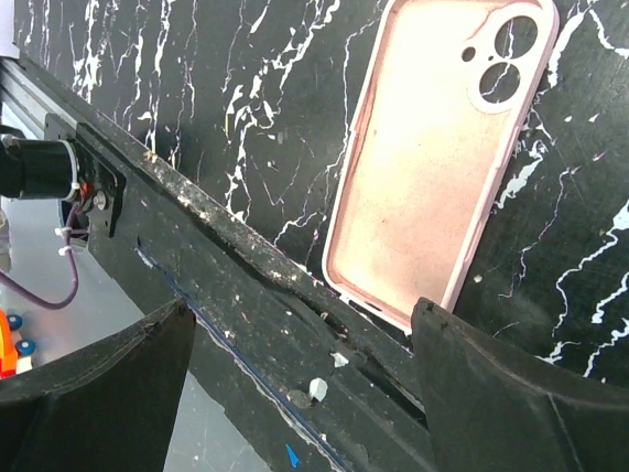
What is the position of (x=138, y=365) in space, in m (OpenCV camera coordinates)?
(-0.041, 0.030, 0.098)

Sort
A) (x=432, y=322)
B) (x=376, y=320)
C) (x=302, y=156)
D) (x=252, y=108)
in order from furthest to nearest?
(x=252, y=108) > (x=302, y=156) > (x=376, y=320) > (x=432, y=322)

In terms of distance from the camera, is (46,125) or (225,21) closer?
(225,21)

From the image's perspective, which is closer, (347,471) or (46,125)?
(347,471)

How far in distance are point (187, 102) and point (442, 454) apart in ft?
0.984

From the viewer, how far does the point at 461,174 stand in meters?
0.193

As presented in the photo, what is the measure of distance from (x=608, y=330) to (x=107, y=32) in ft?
1.484

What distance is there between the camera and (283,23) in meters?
0.259

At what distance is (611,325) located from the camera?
0.538 ft

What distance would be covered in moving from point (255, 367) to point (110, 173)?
0.806 feet

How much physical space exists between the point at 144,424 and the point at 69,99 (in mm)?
495

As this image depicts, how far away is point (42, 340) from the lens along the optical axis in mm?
640

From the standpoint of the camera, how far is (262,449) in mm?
309

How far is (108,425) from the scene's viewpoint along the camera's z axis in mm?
83

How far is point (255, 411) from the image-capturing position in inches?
12.22

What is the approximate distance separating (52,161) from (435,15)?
1.315 feet

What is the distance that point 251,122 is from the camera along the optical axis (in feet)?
0.938

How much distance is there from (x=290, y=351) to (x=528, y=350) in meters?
0.152

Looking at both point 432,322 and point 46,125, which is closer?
point 432,322

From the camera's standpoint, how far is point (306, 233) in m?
0.263

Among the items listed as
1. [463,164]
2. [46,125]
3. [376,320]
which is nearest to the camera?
[463,164]

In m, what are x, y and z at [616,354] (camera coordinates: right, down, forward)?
(0.115, 0.045, 0.164)

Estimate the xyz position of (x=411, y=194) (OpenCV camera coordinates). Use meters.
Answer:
(0.047, -0.020, 0.211)
